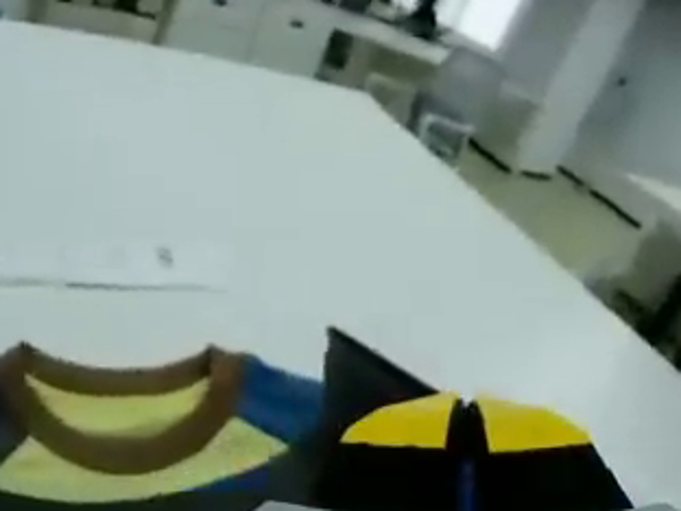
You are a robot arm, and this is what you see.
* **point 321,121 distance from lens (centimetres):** 70
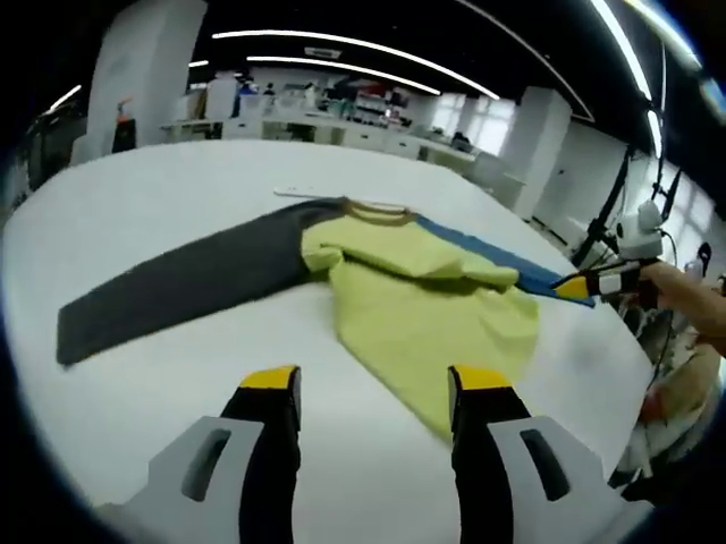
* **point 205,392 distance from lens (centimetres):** 11
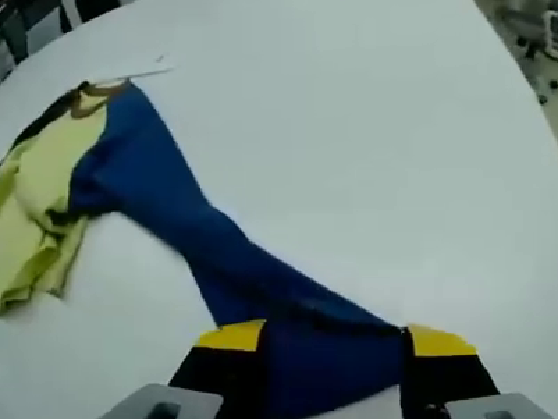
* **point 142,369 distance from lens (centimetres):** 15
